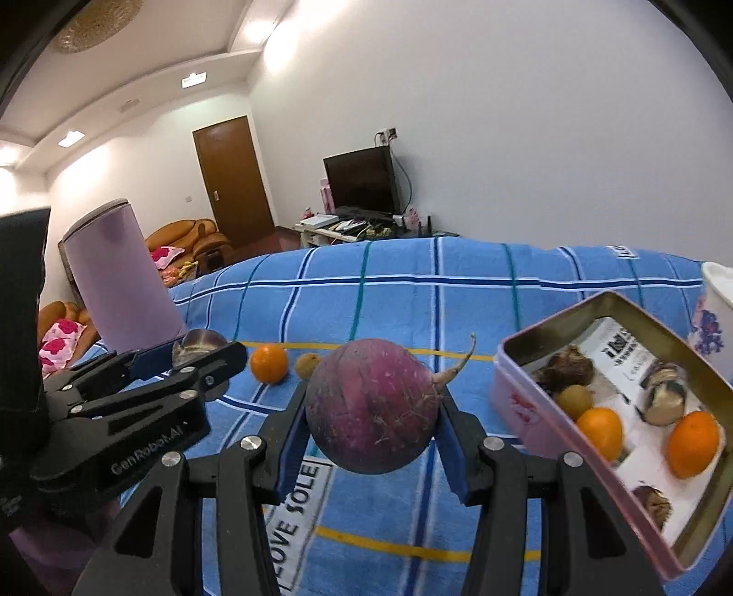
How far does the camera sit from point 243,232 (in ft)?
13.014

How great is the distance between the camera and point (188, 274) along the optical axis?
1.873 meters

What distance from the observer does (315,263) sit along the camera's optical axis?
0.328 meters

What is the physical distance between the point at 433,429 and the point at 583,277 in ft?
0.800

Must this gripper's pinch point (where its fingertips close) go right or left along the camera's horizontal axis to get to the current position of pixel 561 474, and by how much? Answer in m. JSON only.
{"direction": "right", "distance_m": 0.053}

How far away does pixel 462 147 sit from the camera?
1.174 m

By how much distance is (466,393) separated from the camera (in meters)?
0.196

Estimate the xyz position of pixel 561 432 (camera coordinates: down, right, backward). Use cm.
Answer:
(6.0, 10.0, -11.3)

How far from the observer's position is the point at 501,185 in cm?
112.0

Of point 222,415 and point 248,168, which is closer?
point 222,415

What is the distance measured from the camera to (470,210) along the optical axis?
1.340 m

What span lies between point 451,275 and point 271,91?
3664 mm

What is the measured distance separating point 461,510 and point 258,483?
4.68 inches

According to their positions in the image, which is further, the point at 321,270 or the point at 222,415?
the point at 321,270

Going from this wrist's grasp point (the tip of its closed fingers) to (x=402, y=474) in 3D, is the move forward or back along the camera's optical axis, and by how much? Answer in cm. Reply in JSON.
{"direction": "forward", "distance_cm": 2.0}

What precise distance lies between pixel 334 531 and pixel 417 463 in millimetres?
65

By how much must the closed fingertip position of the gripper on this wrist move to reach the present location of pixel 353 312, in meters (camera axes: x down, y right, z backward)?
(-0.040, -0.017, -0.151)

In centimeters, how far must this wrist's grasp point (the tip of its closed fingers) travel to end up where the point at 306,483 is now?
8.6

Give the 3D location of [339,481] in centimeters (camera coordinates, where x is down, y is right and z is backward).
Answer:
(10.2, -1.9, -15.3)

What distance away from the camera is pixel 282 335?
286 mm

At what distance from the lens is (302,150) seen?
2.525 m

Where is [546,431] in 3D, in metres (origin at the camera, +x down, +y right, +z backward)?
(0.064, 0.099, -0.125)

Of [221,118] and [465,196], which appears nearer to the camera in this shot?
[465,196]

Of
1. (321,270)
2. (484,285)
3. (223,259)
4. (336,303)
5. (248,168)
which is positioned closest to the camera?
(484,285)

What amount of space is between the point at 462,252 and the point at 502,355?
147 mm

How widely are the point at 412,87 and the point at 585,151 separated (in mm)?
998

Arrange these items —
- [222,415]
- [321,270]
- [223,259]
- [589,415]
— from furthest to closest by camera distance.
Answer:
[223,259] → [321,270] → [222,415] → [589,415]
